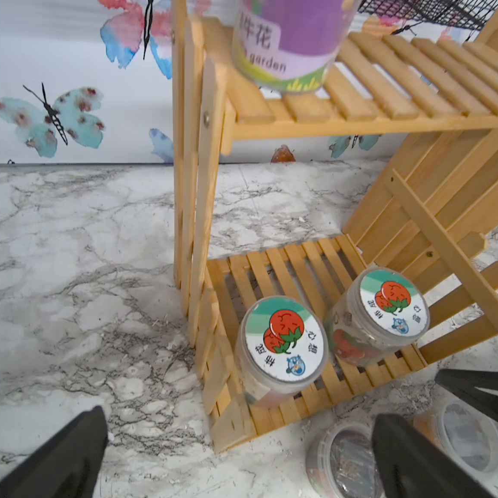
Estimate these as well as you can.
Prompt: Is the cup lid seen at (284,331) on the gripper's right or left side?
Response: right

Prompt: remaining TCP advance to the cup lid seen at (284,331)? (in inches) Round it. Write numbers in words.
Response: six inches

